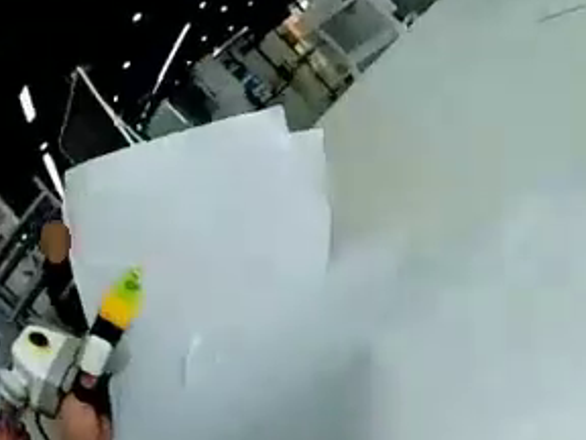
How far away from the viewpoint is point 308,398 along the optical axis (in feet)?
0.705

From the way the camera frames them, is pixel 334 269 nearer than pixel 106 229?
Yes

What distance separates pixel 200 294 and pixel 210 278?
0.053ft

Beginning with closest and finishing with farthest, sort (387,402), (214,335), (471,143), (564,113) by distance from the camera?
(387,402)
(564,113)
(471,143)
(214,335)

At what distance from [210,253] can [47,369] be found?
19.7 centimetres

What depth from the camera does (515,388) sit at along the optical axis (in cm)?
12.8

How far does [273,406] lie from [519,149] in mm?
215

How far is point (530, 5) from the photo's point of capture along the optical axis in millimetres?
440

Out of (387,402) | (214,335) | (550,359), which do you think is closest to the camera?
(550,359)

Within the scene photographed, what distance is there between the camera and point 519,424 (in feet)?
0.381

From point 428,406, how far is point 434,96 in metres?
0.356

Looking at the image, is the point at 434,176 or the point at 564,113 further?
the point at 434,176

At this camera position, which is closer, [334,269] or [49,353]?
[334,269]

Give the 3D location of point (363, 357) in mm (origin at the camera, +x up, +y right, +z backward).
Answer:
(-69, 35, -207)

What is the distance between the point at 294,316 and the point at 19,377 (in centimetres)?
28.5

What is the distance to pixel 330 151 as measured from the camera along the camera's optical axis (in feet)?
1.818

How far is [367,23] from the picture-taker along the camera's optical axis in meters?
2.827

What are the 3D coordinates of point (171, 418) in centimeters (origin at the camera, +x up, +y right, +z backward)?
(-15.3, -9.9, -30.3)

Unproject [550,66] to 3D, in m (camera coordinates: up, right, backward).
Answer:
(0.131, 0.202, -0.286)

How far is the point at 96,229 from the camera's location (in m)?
0.356

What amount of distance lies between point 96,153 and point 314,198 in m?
0.671

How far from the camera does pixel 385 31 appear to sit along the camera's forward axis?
282.1cm

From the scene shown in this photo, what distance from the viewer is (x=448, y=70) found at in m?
0.465
